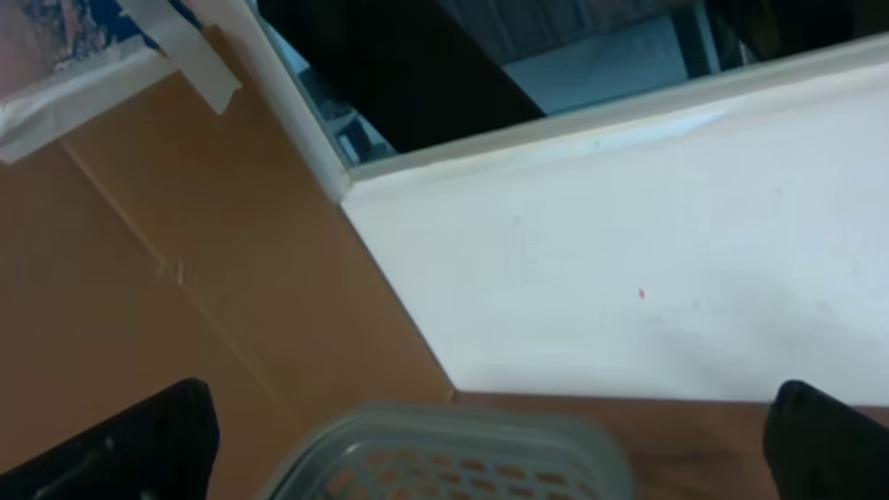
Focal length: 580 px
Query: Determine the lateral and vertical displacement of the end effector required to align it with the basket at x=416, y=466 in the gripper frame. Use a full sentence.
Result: Depth aside, aligning with the basket at x=416, y=466 needs a move of 5.9 centimetres left and 33.7 centimetres down.
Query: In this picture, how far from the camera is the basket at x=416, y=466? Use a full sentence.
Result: Relative to the camera, the basket at x=416, y=466 sits at a depth of 48.6 centimetres.
